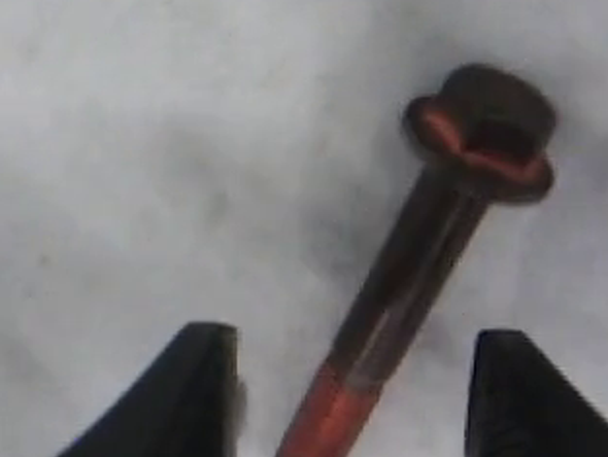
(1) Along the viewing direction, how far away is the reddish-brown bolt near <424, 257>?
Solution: Roughly 5.3 in from the viewpoint.
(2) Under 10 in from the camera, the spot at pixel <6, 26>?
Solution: yes
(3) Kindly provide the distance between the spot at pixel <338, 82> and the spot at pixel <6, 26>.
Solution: Roughly 2.3 in in a straight line.
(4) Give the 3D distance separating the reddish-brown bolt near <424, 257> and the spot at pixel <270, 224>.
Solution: They're about 1.2 in apart.
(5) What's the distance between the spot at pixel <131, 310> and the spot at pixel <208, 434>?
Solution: Roughly 2.6 in.
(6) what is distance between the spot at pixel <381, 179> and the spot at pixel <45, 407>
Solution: That's roughly 3.3 in.
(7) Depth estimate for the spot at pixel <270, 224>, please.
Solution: It's about 6.1 in away.
